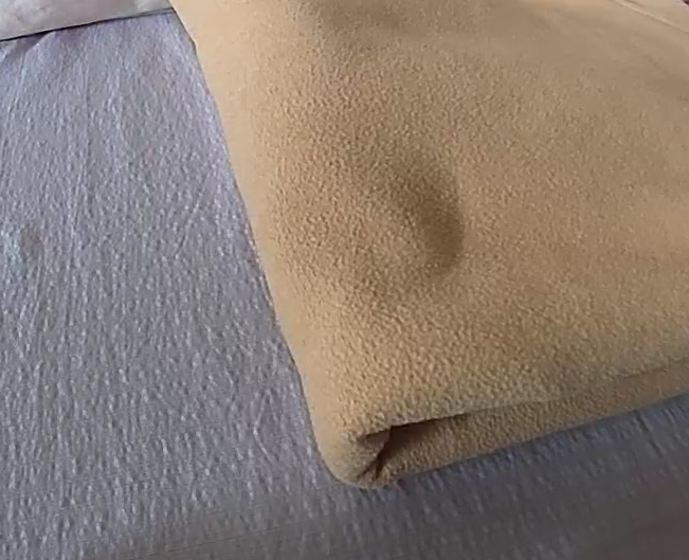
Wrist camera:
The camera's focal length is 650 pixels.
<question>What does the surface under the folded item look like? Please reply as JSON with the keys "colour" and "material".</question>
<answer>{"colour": "pale greyish lavender", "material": "woven fabric"}</answer>
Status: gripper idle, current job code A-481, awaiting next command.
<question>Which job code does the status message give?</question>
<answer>The job code given is A-481.</answer>
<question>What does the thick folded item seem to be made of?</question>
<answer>Soft fleece fabric</answer>
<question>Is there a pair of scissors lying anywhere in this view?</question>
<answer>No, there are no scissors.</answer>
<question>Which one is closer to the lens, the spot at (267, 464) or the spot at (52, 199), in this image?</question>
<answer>The spot at (267, 464)</answer>
